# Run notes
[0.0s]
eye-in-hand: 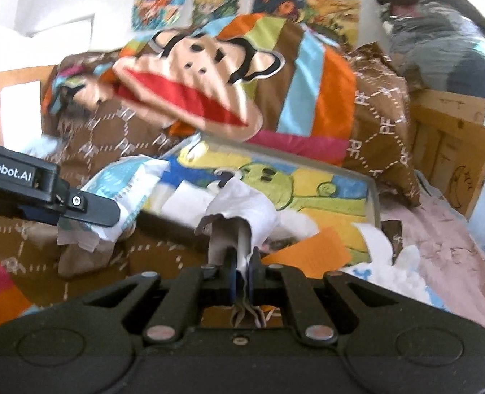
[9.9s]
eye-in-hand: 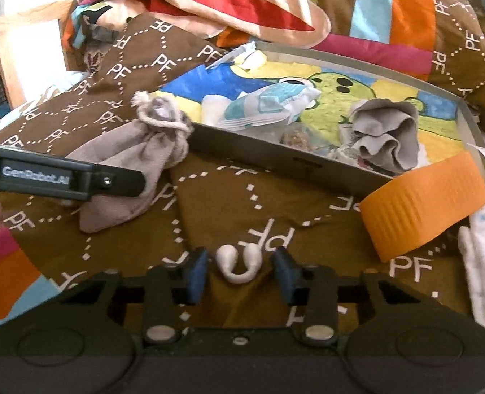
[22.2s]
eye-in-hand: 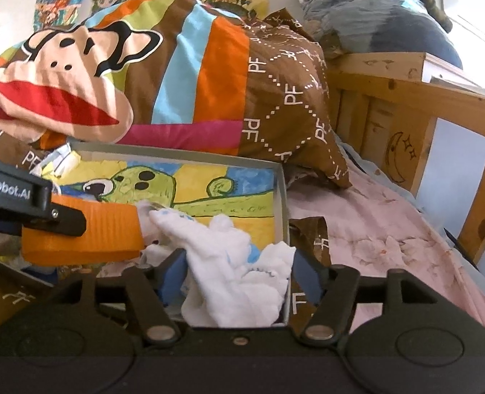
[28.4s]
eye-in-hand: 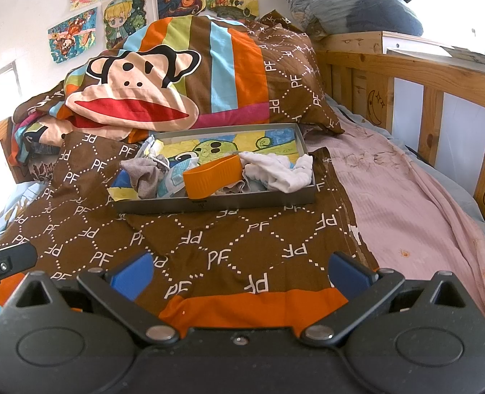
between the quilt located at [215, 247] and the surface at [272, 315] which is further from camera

The quilt located at [215, 247]

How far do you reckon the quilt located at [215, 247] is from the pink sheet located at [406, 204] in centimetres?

About 28.5 cm

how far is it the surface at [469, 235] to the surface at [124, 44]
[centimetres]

About 100.7 cm

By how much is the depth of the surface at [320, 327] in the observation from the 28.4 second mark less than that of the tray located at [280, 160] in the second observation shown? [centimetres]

15.2 cm

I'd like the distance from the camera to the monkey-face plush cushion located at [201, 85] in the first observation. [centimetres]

About 48.7 cm

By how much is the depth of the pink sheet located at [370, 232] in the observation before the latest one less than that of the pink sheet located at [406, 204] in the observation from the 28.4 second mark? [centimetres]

6.3 cm

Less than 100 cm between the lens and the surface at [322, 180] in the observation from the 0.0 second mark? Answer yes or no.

Yes

